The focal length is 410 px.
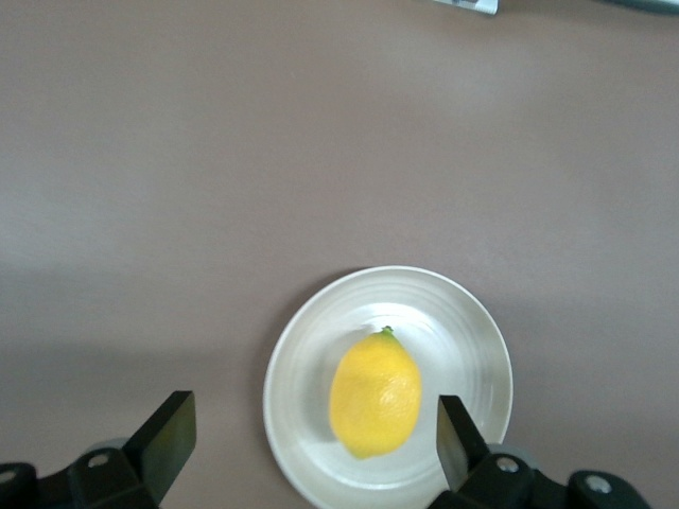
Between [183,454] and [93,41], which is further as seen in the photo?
[93,41]

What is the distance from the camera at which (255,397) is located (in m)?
0.318

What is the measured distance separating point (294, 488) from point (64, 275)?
0.776 feet

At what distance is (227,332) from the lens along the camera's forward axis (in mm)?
315

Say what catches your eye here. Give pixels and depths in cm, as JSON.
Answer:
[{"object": "lemon", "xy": [375, 393], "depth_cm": 26.6}]

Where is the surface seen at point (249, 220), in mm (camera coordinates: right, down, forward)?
(-73, -31, 321)

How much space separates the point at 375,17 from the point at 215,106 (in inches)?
6.13

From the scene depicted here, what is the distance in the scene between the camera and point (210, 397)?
311 millimetres

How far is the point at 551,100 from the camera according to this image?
0.377 meters

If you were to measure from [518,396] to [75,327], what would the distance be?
1.184ft

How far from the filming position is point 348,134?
339mm

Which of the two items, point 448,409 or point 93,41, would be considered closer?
point 448,409

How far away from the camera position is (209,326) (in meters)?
0.313

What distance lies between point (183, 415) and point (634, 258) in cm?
42.0

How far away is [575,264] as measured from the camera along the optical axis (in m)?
0.376

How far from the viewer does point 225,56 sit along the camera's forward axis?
1.057 ft

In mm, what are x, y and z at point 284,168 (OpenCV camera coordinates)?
(-46, -73, 328)

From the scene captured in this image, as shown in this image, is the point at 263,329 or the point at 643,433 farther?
the point at 643,433
